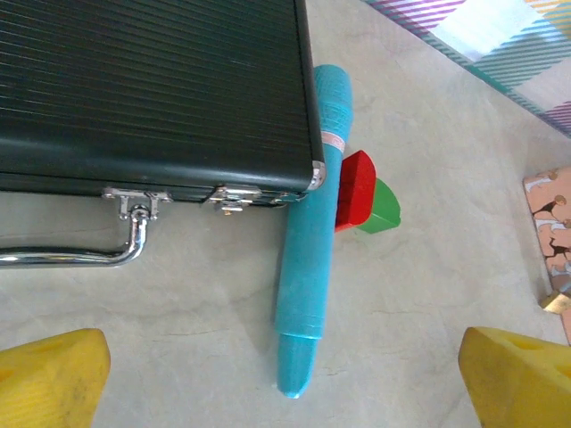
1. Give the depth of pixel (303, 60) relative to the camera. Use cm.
Roughly 22.0 centimetres.
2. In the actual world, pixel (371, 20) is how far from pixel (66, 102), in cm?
About 33.7 centimetres apart.
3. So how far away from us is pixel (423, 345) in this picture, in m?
Maybe 0.297 metres.
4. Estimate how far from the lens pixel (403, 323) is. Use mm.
Close to 293 millimetres.
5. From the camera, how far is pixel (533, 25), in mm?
It's about 415 millimetres away.
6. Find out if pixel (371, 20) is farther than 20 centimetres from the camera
yes
